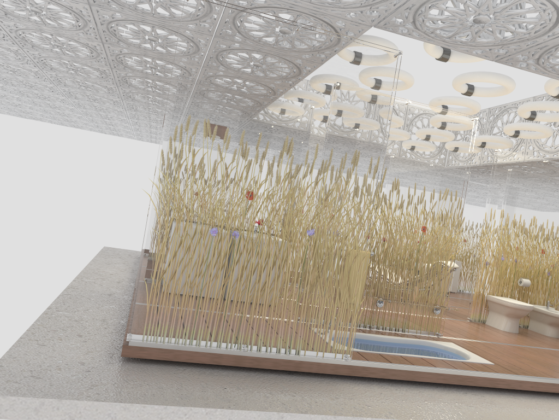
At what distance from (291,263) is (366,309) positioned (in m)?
1.90

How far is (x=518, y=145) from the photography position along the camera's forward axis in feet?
29.8

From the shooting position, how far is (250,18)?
369 cm

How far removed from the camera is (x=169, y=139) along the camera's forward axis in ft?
11.7

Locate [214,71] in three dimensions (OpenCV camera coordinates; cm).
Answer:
(-49, -104, 364)

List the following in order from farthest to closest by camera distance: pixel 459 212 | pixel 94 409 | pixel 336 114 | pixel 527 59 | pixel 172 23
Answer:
pixel 459 212 → pixel 172 23 → pixel 527 59 → pixel 336 114 → pixel 94 409

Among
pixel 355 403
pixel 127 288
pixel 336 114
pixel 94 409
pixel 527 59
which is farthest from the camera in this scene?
pixel 127 288

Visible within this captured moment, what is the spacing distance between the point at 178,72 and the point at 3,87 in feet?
28.6

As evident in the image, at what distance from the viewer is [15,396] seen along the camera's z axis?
9.05 ft

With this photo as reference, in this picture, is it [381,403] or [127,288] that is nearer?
[381,403]

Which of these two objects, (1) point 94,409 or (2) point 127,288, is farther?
(2) point 127,288

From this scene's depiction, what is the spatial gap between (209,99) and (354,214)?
4.82 ft

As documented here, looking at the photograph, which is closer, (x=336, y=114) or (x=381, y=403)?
(x=381, y=403)

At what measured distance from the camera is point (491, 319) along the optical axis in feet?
23.5

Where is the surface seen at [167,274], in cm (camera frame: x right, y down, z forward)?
(-83, 48, 360)

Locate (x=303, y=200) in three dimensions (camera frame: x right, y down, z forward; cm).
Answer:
(19, -8, 385)

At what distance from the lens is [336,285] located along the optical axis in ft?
12.9

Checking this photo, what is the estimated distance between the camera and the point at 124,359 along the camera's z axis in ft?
12.0

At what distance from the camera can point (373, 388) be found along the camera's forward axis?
394 cm

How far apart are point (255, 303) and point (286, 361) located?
547mm

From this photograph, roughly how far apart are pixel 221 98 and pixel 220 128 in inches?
8.9

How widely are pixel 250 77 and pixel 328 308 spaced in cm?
192

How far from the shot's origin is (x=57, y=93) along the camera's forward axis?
9.94 m
